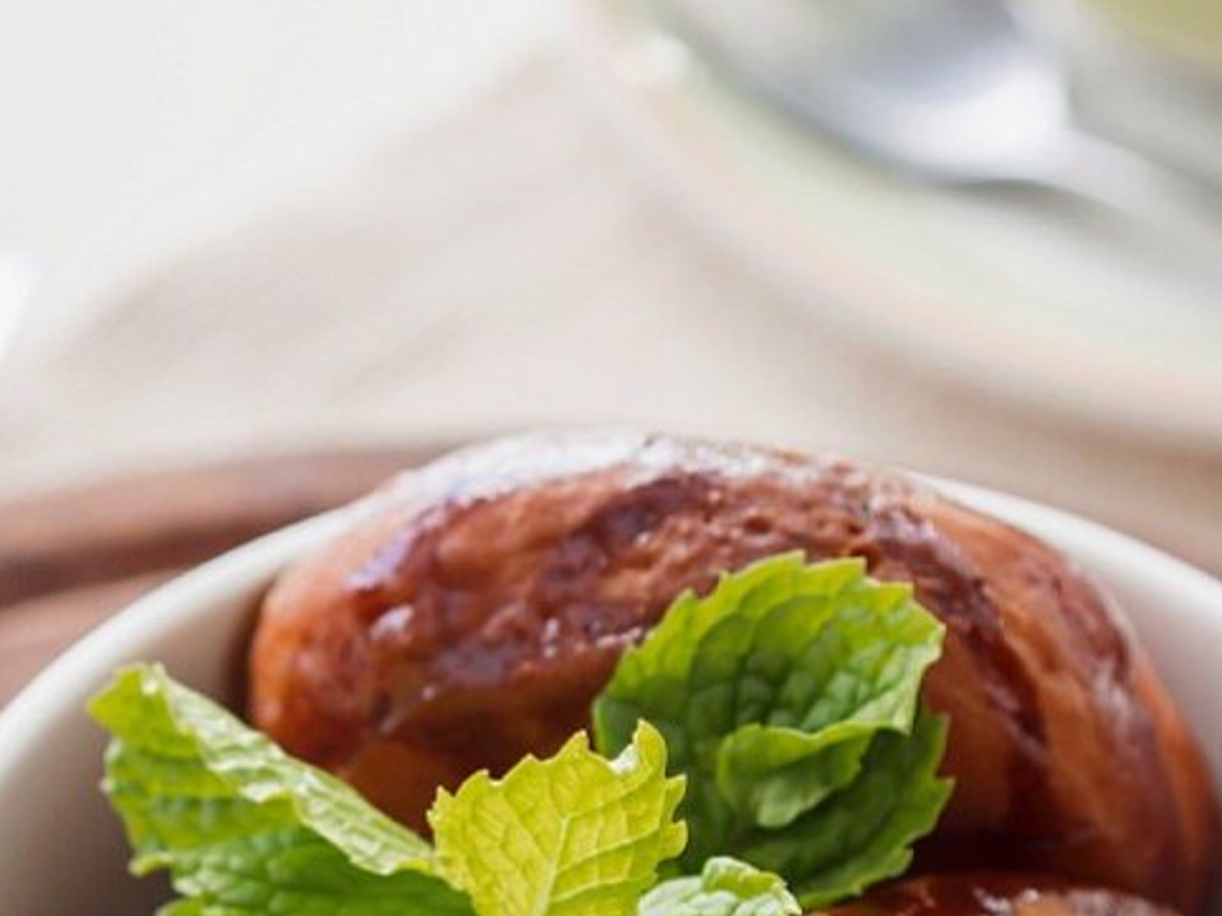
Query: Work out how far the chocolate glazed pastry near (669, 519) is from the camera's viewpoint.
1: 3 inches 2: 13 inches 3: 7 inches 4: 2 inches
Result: 2
